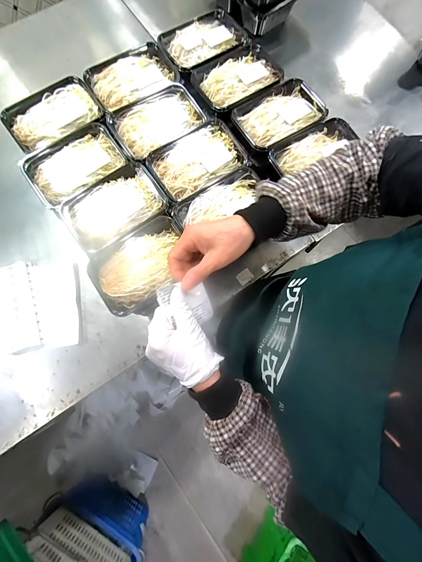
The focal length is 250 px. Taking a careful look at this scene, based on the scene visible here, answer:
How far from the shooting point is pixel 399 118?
0.776 m

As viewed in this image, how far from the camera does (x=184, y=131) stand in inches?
20.44

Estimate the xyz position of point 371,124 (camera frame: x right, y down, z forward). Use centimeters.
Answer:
(49.1, -47.8, 76.5)

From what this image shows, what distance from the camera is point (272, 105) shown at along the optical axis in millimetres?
534

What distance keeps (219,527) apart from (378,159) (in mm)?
1694

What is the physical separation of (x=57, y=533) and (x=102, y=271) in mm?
1034

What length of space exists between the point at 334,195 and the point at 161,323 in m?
0.273

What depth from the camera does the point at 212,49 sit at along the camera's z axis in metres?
0.560

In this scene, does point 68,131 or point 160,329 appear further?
point 68,131

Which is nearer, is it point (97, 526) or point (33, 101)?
point (33, 101)

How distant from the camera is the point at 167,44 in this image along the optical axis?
1.916ft

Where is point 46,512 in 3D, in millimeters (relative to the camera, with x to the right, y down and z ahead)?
(-632, 888, 962)

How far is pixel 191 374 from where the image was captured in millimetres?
288

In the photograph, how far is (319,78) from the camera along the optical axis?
2.557 ft

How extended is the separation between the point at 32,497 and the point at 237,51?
208.9cm

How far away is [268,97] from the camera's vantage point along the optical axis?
54.2 cm

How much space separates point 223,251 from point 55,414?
0.578 m

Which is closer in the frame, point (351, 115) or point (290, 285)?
point (290, 285)

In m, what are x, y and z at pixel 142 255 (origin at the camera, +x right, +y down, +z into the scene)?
(-0.122, -0.046, 0.451)

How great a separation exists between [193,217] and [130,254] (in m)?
0.134

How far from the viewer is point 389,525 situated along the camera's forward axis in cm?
15.3

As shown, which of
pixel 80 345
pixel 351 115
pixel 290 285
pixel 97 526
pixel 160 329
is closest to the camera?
pixel 160 329

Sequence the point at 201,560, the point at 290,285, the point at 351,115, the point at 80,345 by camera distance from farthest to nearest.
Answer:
the point at 201,560 → the point at 351,115 → the point at 80,345 → the point at 290,285
